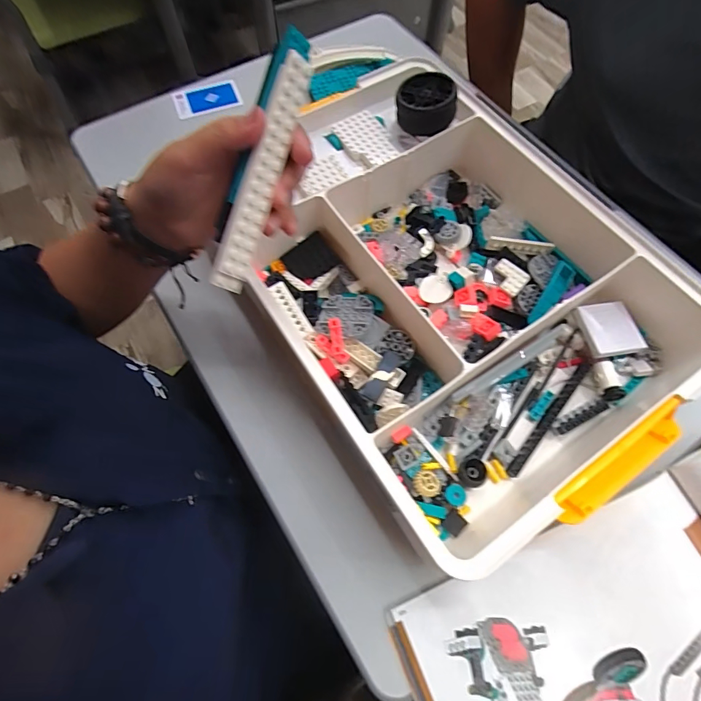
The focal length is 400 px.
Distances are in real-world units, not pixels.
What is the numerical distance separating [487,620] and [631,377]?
243mm

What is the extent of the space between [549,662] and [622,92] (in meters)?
0.601

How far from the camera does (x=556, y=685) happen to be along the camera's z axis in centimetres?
28.4

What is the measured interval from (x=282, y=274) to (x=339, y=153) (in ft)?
0.450

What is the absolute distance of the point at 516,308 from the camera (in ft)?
1.259

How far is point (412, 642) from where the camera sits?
290 millimetres

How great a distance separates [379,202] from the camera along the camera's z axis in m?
0.429

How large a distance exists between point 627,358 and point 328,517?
0.306m

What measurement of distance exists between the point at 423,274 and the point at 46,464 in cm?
33.7

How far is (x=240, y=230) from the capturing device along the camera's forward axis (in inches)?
8.85

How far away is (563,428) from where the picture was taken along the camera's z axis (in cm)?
33.9

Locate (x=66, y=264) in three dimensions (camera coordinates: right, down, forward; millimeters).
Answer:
(-240, -73, 340)

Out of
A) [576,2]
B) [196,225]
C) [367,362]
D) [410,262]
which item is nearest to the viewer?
[196,225]

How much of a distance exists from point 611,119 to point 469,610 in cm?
59.0

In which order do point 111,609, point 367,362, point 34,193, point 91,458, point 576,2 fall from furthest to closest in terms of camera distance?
point 34,193
point 576,2
point 367,362
point 91,458
point 111,609

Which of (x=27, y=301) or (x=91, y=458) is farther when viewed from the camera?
(x=27, y=301)

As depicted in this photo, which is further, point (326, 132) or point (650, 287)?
point (326, 132)

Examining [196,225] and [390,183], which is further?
[390,183]

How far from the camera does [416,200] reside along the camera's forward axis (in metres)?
0.441

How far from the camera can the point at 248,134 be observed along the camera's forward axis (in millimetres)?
216

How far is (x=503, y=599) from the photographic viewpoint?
0.991 ft

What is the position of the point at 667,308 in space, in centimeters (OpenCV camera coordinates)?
(27.9, -3.7, 35.3)

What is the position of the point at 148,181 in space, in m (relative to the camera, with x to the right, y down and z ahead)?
(-0.123, -0.103, 0.245)
